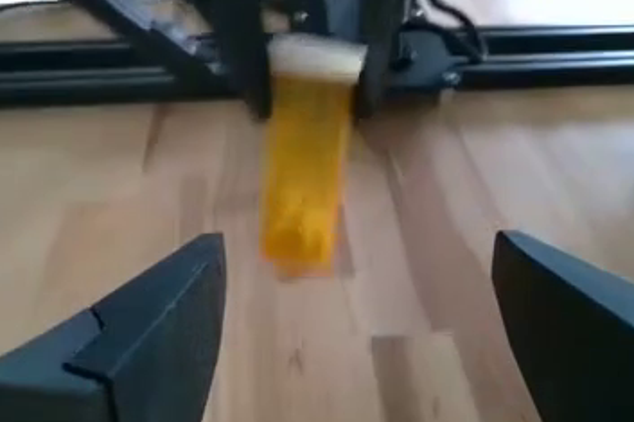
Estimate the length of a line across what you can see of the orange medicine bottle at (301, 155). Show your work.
Actual span ≈ 2.1 cm
Endpoints: (266, 150), (344, 162)
Span in pixels = √((344 - 266)² + (162 - 150)²) = 79 px
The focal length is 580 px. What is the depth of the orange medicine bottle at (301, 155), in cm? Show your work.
Depth = focal length × actual span / span in pixels = 580 × 2.1 / 79 = 15.4 cm
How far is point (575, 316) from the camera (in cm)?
7.9
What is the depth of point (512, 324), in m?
0.10
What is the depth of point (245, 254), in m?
0.34
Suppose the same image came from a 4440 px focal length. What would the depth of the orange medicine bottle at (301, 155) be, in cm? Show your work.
Depth = focal length × actual span / span in pixels = 4440 × 2.1 / 79 = 118.0 cm
